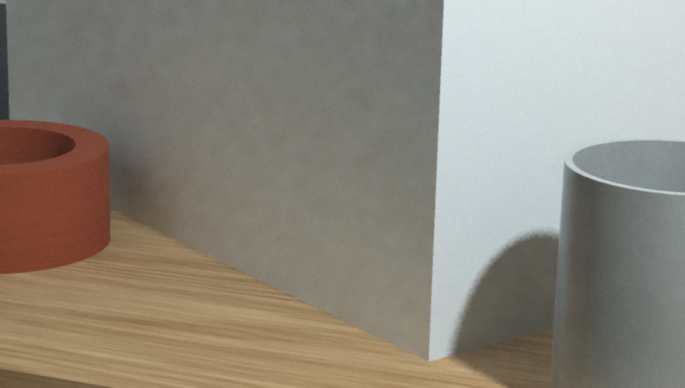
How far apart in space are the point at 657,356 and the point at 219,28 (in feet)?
0.905

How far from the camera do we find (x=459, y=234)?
66.5 centimetres

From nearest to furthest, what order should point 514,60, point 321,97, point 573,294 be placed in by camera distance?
point 573,294 → point 514,60 → point 321,97

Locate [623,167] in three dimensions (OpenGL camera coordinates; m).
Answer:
(0.111, 0.010, -0.650)

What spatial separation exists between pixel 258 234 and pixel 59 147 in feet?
0.435

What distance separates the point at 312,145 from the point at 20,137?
19.5 centimetres

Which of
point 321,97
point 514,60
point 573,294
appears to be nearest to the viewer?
point 573,294

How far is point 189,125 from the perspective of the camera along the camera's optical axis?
79.5 centimetres

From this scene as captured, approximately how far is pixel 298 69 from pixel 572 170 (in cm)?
15.9

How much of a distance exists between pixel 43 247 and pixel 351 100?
17.6 centimetres

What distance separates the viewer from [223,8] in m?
0.756

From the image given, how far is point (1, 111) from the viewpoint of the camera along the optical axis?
439.1cm

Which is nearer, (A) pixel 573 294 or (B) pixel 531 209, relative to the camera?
(A) pixel 573 294

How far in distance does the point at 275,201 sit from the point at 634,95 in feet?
0.546

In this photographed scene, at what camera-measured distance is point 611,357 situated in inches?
23.52

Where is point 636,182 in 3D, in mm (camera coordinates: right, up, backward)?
(116, 5, -654)

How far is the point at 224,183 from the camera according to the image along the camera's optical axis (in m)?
0.777

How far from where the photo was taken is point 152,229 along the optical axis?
2.748 ft

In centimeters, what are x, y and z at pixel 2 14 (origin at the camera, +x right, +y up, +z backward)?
(-121.0, 63.9, -586.3)

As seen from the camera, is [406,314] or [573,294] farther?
[406,314]

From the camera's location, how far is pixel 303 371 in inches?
25.86

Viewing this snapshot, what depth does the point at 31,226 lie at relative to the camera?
0.762m
